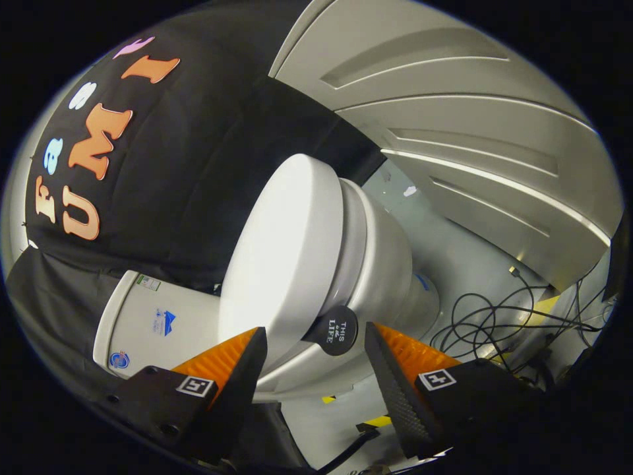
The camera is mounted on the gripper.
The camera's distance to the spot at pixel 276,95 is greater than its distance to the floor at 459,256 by 39.8 cm.
